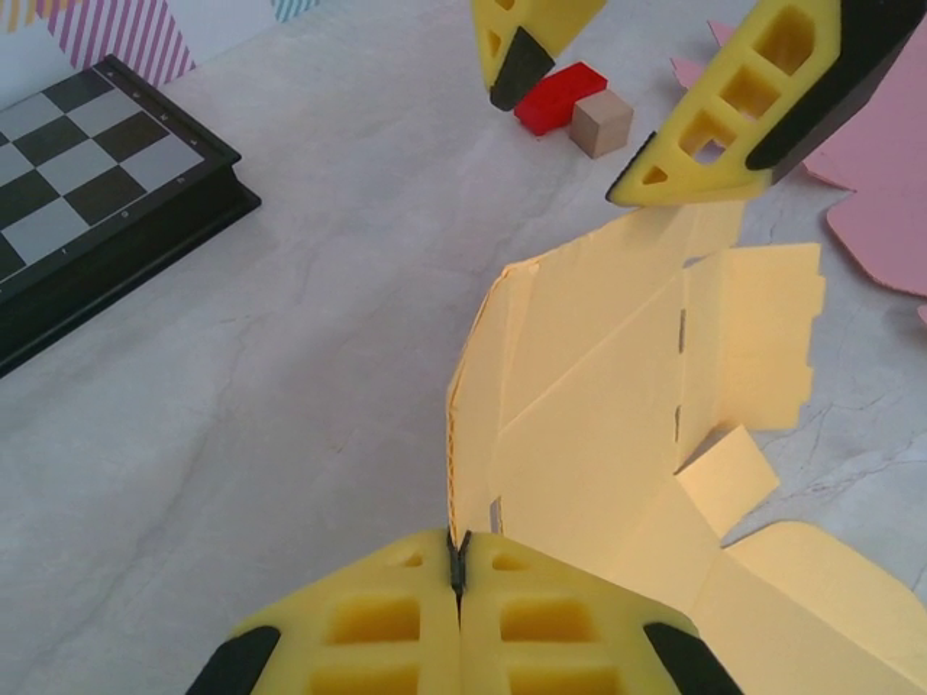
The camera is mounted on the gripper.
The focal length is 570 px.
Side to side, the width of the small wooden cube at [600, 129] is about 4.5 cm.
Going straight from the chessboard at [118, 184] to the small wooden cube at [600, 129] covers 31.7 cm.
The camera is separated from the red block at [545, 112] by 40.5 cm.
The range from the camera to the small wooden cube at [600, 129] is 38.6 cm.
